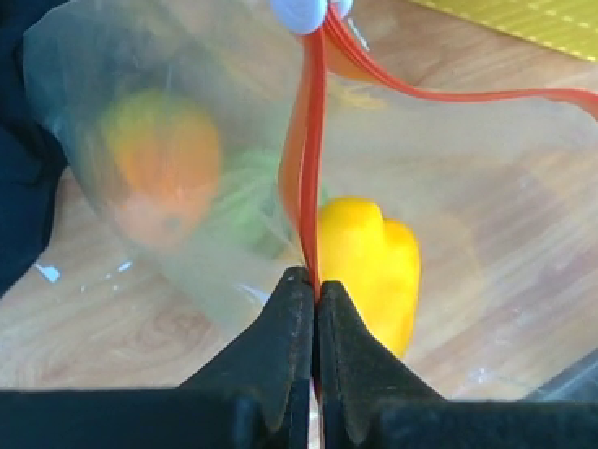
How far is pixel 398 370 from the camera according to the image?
89 mm

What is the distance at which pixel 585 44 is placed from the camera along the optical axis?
0.449 meters

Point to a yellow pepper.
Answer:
(371,270)

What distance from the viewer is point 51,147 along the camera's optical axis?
1.098 feet

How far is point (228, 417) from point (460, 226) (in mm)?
439

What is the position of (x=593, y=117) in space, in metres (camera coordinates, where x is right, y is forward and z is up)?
(0.239, 0.502, 0.086)

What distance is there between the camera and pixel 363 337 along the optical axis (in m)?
0.103

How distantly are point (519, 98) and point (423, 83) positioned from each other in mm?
85

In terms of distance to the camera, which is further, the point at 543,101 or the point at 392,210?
the point at 543,101

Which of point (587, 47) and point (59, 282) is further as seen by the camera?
point (587, 47)

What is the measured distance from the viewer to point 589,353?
497mm

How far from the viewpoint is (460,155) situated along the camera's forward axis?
1.514 ft

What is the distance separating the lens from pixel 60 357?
14.45 inches

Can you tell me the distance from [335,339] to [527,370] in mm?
420

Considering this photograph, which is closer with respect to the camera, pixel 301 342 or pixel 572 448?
pixel 572 448

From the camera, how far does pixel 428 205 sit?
0.451 meters

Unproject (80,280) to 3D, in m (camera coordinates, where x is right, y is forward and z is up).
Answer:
(-0.126, 0.372, -0.032)

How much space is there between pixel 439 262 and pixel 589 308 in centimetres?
14.4
